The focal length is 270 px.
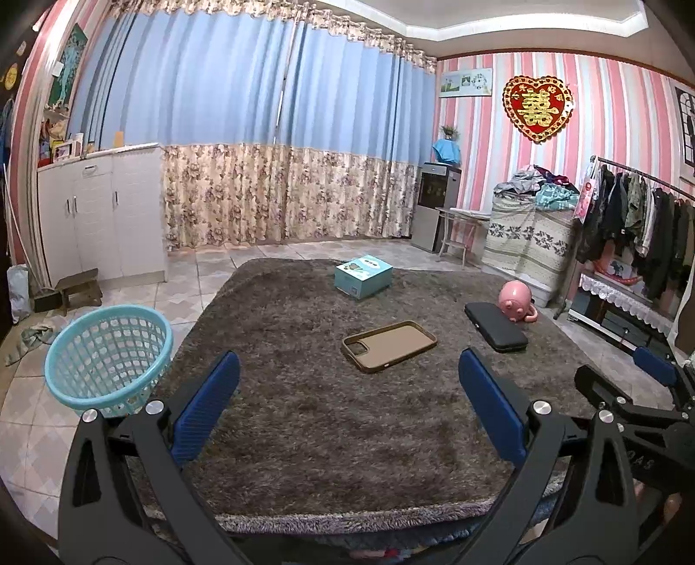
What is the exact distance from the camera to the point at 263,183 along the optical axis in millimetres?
2257

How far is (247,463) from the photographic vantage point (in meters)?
0.19

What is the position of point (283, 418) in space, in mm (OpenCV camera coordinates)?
(-68, 151, 254)

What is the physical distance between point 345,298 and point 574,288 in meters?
2.35

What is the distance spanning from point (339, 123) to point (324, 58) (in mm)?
736

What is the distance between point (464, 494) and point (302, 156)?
2.62 meters

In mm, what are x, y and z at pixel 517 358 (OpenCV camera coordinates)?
(293, 140, 379)

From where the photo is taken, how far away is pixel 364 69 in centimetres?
224.8

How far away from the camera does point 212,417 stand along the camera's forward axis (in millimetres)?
79

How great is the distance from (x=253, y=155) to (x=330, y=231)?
1.15m

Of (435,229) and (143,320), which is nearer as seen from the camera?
(143,320)

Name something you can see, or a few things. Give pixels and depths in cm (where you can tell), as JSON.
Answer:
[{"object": "low wooden stool", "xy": [81, 286]}, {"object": "shaggy brown rug", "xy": [303, 413], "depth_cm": 26.6}, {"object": "pink pig-shaped mug", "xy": [516, 303], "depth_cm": 48.2}, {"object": "light-blue mesh basket", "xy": [106, 358]}, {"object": "black wallet-like case", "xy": [496, 326], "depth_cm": 44.8}, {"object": "clothes rack", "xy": [643, 225]}]

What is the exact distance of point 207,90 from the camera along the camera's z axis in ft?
5.33

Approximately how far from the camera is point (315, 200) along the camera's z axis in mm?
2619

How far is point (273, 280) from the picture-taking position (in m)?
0.55

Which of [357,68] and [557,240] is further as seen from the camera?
[357,68]

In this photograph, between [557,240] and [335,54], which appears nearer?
[557,240]

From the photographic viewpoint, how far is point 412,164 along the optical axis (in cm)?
298.0
